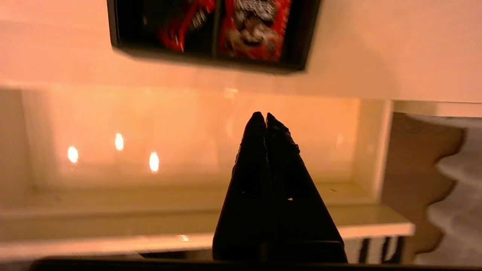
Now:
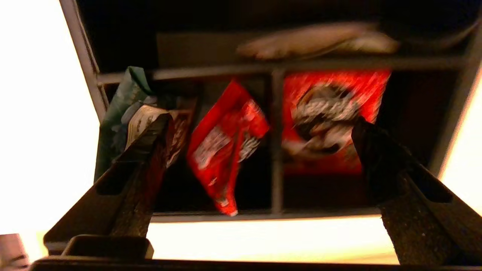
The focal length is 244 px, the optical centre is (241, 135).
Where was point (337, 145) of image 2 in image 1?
[261, 41]
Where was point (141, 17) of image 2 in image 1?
out of view
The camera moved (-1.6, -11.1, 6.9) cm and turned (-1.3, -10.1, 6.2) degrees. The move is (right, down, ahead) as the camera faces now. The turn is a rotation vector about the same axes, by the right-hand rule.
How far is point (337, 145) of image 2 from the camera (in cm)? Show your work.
Same point in image 1: (261, 41)
Lens distortion: small
With the camera's turn undone = (261, 41) rotated by (1.3, 10.1, -6.2) degrees = (295, 28)
Parallax in y = 28 - 145 = -117 px
Pixels from centre = 28 - 135 = -107 px
Depth = (focal length * move down - pixels from centre * move ahead) / parallax = (244 * (-11.1) - (-107) * 6.9) / (-117) = (-2708.4 - (-738.3)) / (-117) = -1970.1 / (-117) = 16.8 cm
